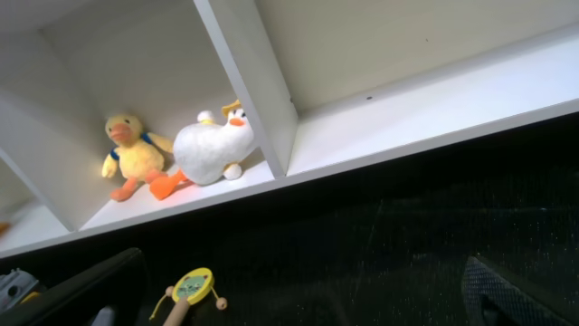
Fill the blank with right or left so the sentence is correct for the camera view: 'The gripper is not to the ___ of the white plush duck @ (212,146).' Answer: left
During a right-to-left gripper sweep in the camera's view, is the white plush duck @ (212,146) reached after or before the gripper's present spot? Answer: after
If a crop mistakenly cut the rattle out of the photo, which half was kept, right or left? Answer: right
